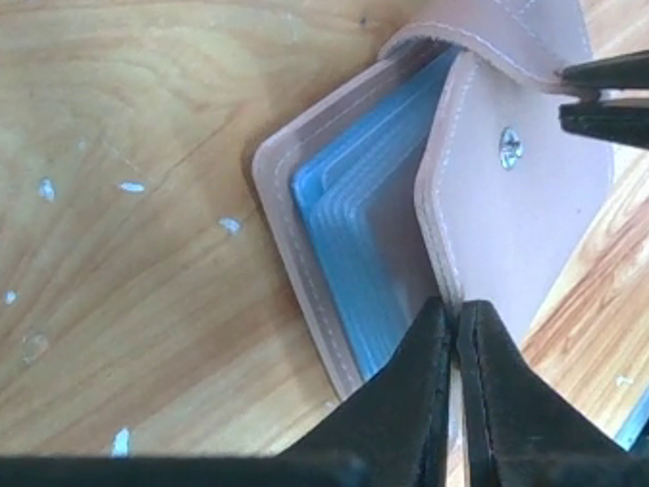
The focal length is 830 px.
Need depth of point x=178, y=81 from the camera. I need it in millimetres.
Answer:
144
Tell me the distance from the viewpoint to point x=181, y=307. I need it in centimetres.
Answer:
14.9
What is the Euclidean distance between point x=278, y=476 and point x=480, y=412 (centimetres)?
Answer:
6.2
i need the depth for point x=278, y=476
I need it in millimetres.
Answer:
35
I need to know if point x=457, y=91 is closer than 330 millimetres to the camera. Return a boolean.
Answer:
true
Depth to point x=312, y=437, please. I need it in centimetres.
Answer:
9.0
